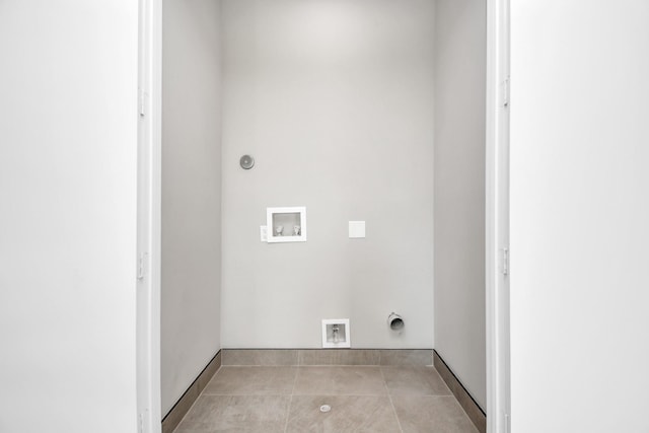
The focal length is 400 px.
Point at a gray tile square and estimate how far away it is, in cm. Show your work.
Pixel: (253, 380)
Edges: (208, 383), (294, 378)
Span in pixels = sqrt((294 - 208)^2 + (383 - 378)^2) = 86 px
Physical span: about 58.0 cm
Distance = focal length * physical span / span in pixels = 400 * 58.0 / 86 = 269.8 cm
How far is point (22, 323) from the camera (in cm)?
157.9
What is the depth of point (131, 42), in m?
1.566
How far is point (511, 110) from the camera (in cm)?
150.5
